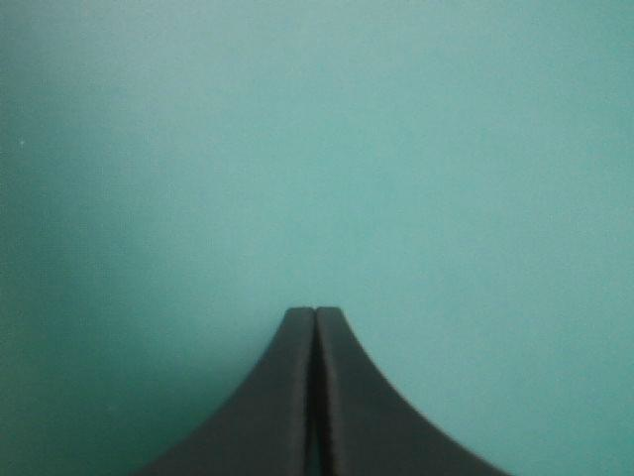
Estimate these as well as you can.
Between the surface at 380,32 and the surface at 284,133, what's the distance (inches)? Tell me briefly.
Somewhere around 2.1 in.

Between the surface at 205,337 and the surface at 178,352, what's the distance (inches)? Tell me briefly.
Somewhere around 0.3 in.

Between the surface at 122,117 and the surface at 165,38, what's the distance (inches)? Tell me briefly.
Somewhere around 1.2 in.

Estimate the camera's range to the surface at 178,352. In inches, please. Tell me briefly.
Approximately 4.9 in.

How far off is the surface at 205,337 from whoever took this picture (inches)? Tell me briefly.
About 4.9 in from the camera.

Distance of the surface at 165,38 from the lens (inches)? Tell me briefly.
About 6.1 in from the camera.

